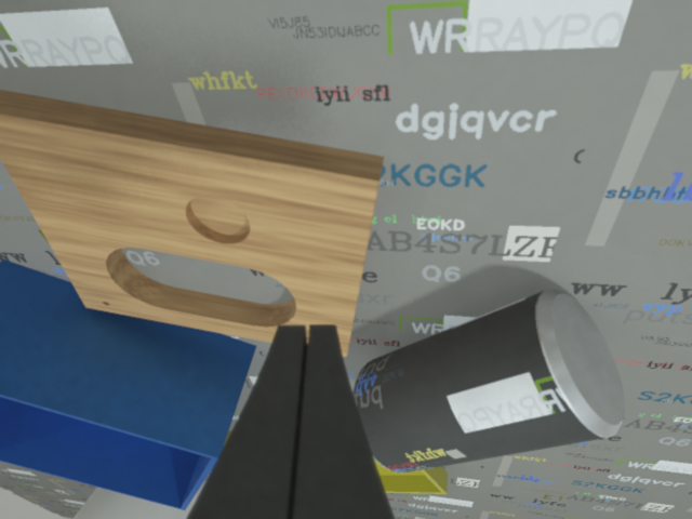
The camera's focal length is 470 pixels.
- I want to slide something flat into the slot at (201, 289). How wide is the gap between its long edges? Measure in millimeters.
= 52
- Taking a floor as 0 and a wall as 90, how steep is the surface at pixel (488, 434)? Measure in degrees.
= 20
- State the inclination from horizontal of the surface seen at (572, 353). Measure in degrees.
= 90
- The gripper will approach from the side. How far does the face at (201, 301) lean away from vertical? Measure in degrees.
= 0
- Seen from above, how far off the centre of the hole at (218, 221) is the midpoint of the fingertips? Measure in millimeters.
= 70
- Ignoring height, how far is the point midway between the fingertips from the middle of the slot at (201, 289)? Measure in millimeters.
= 121
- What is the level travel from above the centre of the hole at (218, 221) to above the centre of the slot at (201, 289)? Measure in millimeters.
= 57
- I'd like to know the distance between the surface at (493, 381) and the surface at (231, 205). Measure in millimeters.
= 135
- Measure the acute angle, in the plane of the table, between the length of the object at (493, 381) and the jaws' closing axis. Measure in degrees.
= 48
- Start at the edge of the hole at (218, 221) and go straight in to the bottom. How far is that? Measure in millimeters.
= 6
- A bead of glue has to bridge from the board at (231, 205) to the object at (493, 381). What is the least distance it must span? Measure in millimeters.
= 11
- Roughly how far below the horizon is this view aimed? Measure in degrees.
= 41
